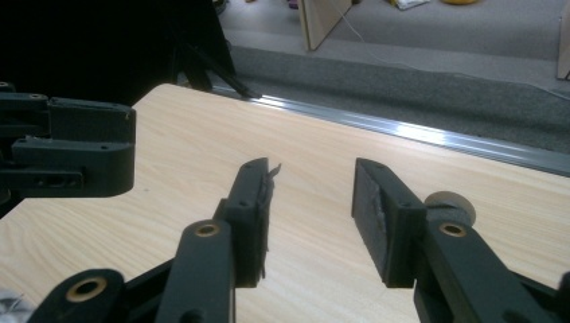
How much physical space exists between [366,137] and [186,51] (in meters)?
1.270

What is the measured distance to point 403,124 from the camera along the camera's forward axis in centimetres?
117.8

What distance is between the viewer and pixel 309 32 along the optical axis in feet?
5.161

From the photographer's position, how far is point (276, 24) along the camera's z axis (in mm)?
1935

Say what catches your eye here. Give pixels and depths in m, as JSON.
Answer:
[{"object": "metal floor rail", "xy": [430, 135], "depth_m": 1.115}]

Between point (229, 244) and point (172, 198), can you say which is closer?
point (229, 244)

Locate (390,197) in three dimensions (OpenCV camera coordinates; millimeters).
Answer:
(29, 9, 78)

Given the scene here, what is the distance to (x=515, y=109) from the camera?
43.97 inches

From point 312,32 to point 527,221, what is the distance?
1523 mm

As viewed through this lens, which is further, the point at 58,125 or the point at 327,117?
the point at 327,117

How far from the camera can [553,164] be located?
0.946 m

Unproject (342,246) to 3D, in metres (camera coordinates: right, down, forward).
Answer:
(0.060, 0.087, 0.299)

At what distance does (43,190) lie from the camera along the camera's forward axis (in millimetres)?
117

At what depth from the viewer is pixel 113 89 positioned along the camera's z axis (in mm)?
1189

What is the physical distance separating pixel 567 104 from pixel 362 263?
4.276ft

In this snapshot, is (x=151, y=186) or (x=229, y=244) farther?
(x=151, y=186)

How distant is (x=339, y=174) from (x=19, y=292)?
40.2 centimetres

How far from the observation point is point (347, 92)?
1381 mm
